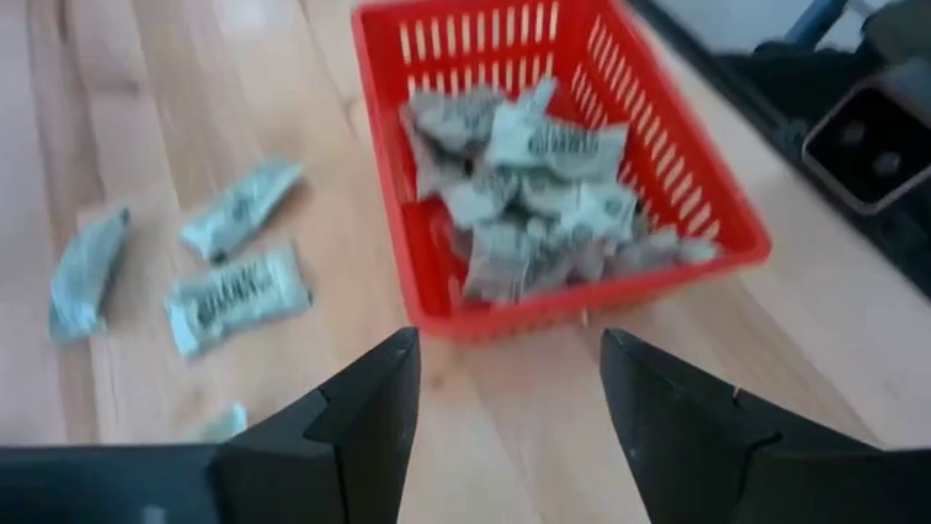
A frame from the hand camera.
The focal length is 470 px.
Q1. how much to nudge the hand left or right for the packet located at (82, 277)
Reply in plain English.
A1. The side-to-side move that centers the gripper on the packet located at (82, 277) is 166 mm to the left.

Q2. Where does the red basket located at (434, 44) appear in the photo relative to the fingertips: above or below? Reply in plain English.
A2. The red basket located at (434, 44) appears above the fingertips in the photo.

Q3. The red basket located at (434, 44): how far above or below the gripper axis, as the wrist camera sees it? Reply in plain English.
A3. Viewed through the wrist-mounted camera, the red basket is displaced vertically from the gripper's boresight by 77 mm up.

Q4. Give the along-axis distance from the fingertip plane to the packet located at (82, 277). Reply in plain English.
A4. Counting only the direction the gripper points, the packet located at (82, 277) is ahead of the jaw tips by 77 mm.

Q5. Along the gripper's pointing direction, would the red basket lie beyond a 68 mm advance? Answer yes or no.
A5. yes

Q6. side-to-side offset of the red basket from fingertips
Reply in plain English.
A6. The lateral shift required before the jaws line up with the red basket is 27 mm to the left.

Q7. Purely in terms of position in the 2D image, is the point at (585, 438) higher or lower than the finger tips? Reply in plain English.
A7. The point at (585, 438) is lower in the 2D image.

